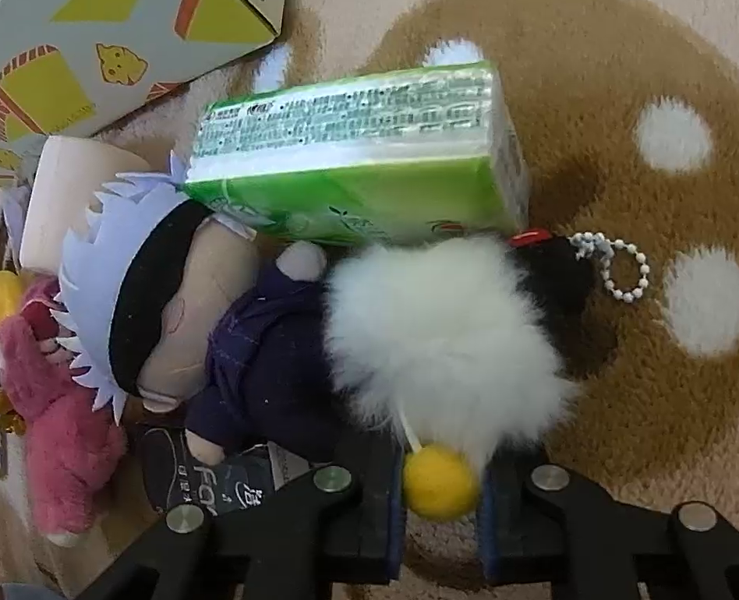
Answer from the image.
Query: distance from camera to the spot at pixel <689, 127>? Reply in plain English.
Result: The depth at the spot at pixel <689, 127> is 10.1 centimetres.
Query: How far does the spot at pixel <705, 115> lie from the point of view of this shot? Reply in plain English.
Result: The depth at the spot at pixel <705, 115> is 9.8 centimetres.
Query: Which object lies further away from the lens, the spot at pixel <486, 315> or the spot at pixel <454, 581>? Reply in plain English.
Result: Out of the spot at pixel <486, 315> and the spot at pixel <454, 581>, the one further from the camera is the spot at pixel <454, 581>.
